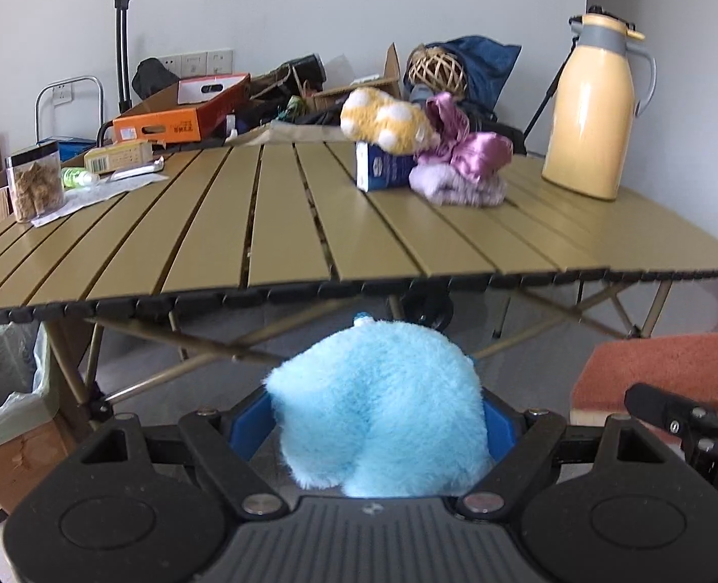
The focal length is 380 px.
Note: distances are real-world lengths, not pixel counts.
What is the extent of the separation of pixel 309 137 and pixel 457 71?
64.5 centimetres

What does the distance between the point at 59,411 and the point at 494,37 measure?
5.244 feet

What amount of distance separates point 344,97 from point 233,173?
0.480 meters

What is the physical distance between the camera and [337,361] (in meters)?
0.128

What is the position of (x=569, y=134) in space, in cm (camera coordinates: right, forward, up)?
(33.2, 49.9, 25.3)

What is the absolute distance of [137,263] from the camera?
0.256 meters

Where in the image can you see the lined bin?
(6, 382)

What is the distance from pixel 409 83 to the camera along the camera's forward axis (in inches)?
43.96

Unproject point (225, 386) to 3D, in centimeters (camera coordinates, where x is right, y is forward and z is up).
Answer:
(-30.6, 81.1, -21.6)

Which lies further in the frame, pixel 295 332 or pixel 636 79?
pixel 636 79

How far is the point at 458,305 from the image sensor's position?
114.0 centimetres

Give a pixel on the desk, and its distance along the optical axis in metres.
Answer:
[326,225], 0.323 metres

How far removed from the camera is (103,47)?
848 millimetres

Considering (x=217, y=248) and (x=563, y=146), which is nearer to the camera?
(x=217, y=248)

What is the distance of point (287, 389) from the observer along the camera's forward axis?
126 millimetres

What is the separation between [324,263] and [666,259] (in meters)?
0.382

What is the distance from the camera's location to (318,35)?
1032mm

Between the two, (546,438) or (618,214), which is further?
(618,214)

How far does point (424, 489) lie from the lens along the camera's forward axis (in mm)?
106
